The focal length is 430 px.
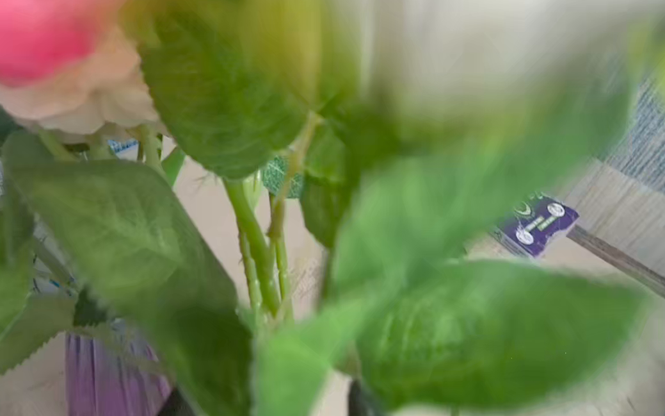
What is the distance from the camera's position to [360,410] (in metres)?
0.091

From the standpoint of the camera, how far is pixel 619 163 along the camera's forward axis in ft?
2.218

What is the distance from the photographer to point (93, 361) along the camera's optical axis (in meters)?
0.299

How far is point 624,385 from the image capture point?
1.856ft

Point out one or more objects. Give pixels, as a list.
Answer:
- stems (256, 259)

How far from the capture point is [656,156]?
0.646m

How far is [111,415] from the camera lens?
335 mm

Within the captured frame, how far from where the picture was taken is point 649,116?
0.628m

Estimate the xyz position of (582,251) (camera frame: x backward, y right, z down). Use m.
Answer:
(-0.707, 0.365, 0.055)

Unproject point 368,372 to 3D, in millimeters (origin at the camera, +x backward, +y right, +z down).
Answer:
(-93, 6, 31)

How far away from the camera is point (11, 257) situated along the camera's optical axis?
0.103m
